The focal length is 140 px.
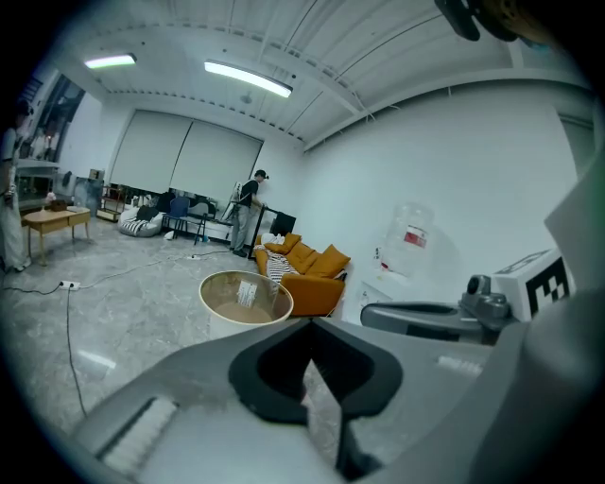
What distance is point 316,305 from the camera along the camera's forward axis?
1279mm

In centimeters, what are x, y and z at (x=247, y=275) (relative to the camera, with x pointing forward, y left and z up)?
(108.0, 47.0, -25.3)

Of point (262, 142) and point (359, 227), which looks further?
point (262, 142)

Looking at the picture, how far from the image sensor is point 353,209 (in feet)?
4.887

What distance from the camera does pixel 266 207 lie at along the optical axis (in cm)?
241.3

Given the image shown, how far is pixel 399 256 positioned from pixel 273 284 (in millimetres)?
913

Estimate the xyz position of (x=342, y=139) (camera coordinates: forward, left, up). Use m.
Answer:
(1.906, -0.574, 1.643)

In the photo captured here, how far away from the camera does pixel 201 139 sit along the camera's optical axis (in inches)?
90.01

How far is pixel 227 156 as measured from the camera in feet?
8.605

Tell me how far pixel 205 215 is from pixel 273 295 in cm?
241.1

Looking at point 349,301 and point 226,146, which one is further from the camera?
point 226,146

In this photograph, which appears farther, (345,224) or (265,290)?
(345,224)

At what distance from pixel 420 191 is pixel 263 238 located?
88.61 inches

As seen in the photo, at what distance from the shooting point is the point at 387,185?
1148 millimetres

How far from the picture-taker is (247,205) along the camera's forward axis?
2509 mm

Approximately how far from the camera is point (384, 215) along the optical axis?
3.727 ft

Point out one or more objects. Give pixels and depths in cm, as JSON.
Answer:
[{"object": "orange sofa", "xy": [308, 269], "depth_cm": 160.5}]

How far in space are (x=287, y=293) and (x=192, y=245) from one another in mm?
2323
